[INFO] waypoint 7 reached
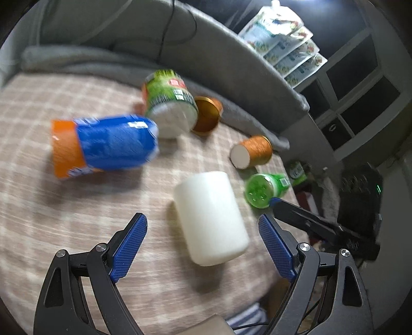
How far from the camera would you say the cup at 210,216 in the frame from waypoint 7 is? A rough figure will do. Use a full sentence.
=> The estimated depth of the cup at 210,216 in the frame from waypoint 7 from the camera is 146 mm.
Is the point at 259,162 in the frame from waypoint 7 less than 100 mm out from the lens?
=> No
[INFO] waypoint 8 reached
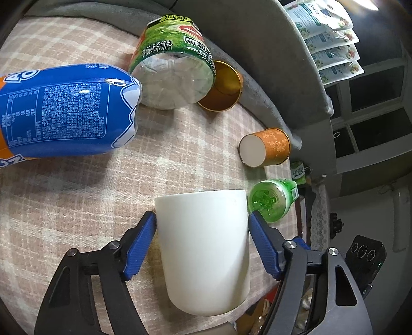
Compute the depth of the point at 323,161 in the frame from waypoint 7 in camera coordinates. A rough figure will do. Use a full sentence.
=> Looking through the camera, the point at 323,161 in the frame from waypoint 7 is about 761 mm away.
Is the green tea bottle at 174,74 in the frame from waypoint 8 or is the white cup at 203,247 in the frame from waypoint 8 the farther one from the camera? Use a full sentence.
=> Between the green tea bottle at 174,74 in the frame from waypoint 8 and the white cup at 203,247 in the frame from waypoint 8, the greater distance from the camera belongs to the green tea bottle.
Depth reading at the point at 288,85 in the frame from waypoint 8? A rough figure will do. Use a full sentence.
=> Seen from the camera, the point at 288,85 in the frame from waypoint 8 lies at a depth of 281 mm.
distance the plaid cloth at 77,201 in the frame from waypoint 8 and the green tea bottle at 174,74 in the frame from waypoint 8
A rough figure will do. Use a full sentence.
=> The direct distance between the plaid cloth at 77,201 in the frame from waypoint 8 and the green tea bottle at 174,74 in the frame from waypoint 8 works out to 125 mm.
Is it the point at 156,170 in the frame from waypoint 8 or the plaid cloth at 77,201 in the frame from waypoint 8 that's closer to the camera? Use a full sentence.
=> For the point at 156,170 in the frame from waypoint 8 versus the plaid cloth at 77,201 in the frame from waypoint 8, closer to the camera is the plaid cloth at 77,201 in the frame from waypoint 8.
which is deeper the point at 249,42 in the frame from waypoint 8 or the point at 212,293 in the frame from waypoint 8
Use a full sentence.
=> Of the two, the point at 249,42 in the frame from waypoint 8 and the point at 212,293 in the frame from waypoint 8, the farther is the point at 249,42 in the frame from waypoint 8.
